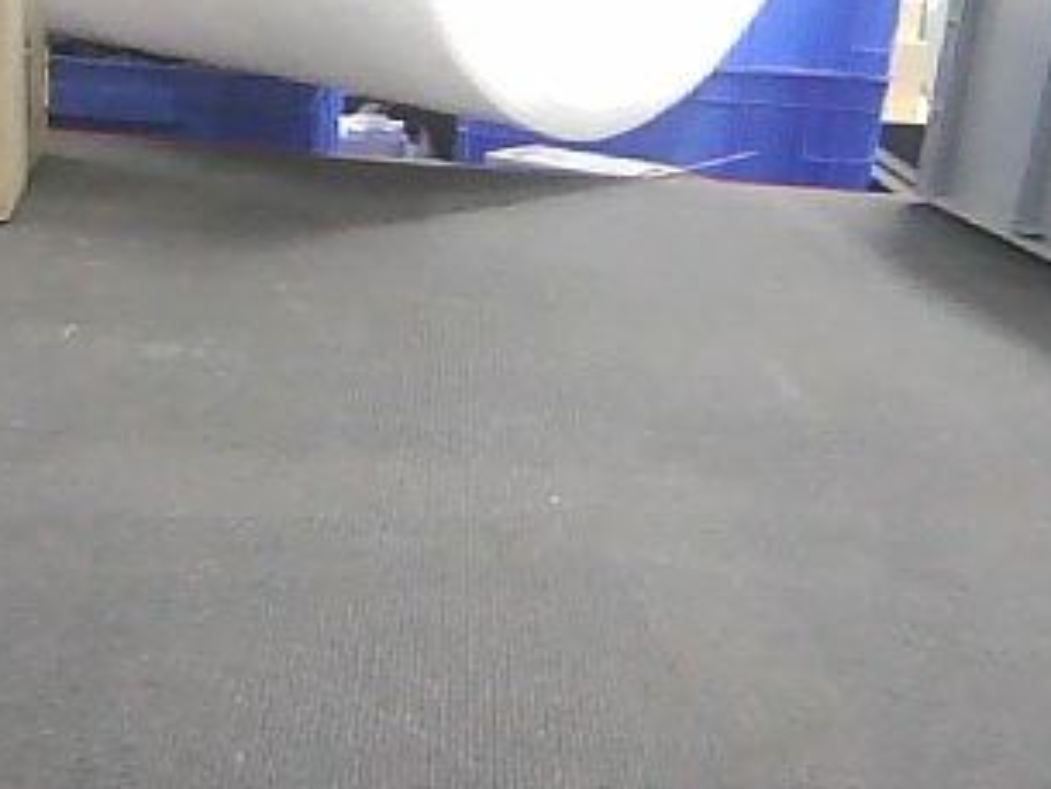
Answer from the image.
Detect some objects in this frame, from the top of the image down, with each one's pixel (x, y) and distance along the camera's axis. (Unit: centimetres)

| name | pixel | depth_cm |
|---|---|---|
| blue plastic crate | [87, 91] | 127.8 |
| blue plastic crate | [770, 125] | 152.9 |

